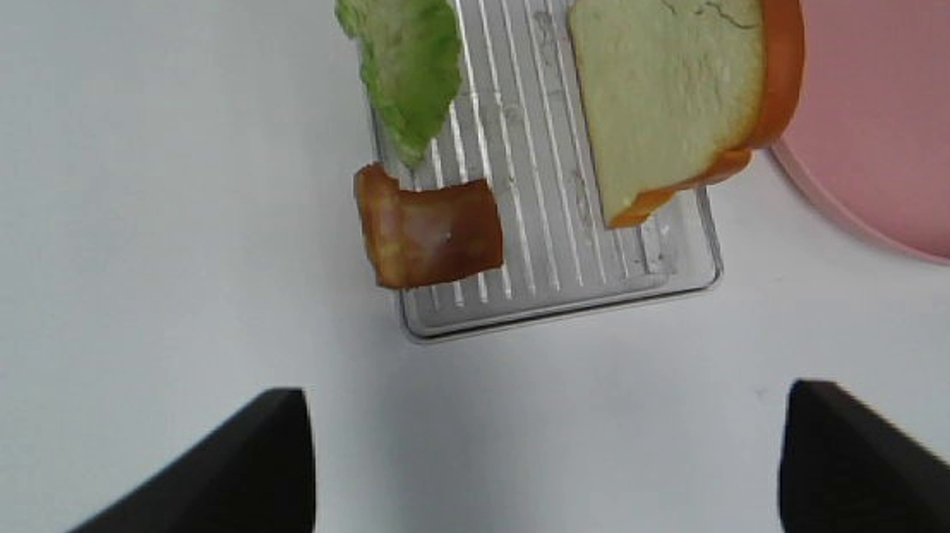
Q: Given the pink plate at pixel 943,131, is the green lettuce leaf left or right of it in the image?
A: left
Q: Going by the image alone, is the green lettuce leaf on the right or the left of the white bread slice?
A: left
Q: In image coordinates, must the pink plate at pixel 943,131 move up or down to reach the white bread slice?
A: up
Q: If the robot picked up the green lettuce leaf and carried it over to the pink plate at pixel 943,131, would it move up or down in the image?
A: down
